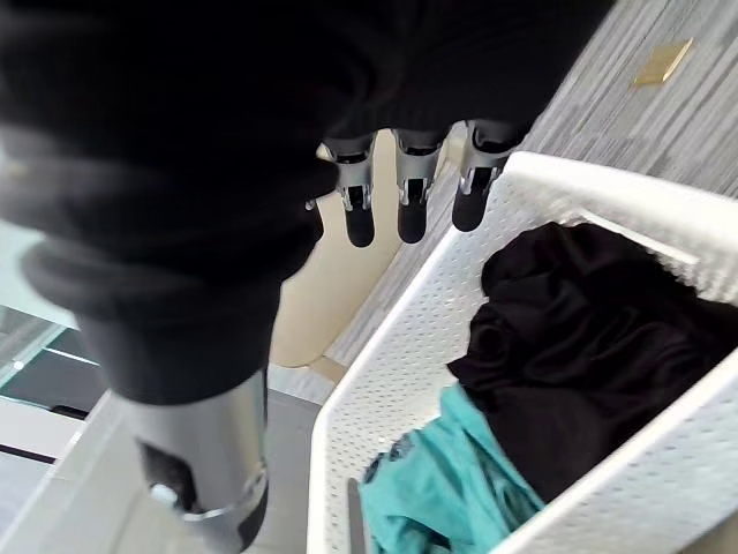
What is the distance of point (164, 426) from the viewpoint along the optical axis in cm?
6.7

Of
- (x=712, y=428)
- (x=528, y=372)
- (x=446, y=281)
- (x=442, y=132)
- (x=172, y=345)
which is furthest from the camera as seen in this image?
(x=446, y=281)

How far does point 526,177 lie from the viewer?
30.0 centimetres

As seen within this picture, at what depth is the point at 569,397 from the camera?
257 mm

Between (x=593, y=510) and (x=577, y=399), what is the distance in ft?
0.280

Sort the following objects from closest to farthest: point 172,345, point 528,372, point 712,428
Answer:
point 172,345, point 712,428, point 528,372

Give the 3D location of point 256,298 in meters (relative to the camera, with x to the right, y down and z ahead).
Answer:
(-0.016, 0.001, 0.063)

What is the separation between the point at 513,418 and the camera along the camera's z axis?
28.3 cm

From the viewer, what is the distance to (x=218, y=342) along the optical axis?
62 millimetres

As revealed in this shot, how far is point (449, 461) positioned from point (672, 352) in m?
0.184

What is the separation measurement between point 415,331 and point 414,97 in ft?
1.118

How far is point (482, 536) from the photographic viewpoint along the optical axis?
0.261 metres

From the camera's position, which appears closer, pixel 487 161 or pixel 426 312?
pixel 487 161

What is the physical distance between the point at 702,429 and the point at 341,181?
0.624 feet

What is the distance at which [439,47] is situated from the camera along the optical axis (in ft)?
0.204

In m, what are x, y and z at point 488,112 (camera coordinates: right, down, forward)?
(0.031, -0.041, 0.083)

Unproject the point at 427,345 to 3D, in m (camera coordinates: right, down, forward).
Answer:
(0.084, 0.057, 0.405)

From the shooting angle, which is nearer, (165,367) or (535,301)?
(165,367)

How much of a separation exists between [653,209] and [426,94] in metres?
0.204

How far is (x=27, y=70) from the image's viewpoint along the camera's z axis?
3.9 centimetres

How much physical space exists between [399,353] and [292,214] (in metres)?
0.363

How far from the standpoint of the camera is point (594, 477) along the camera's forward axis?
0.179 metres
